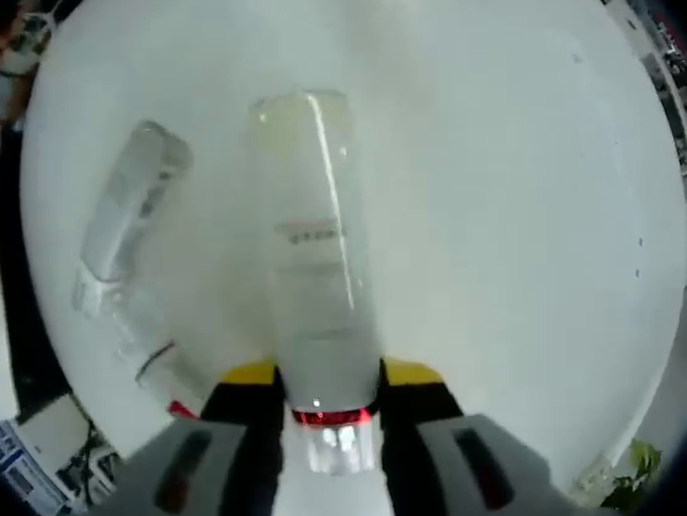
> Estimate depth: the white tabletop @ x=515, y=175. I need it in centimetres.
11.6
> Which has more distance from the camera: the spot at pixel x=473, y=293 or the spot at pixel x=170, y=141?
spot at pixel x=473, y=293
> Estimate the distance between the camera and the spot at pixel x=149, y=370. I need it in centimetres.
9.1
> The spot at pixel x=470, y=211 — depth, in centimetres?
11.7
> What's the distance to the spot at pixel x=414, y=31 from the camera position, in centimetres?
10.3
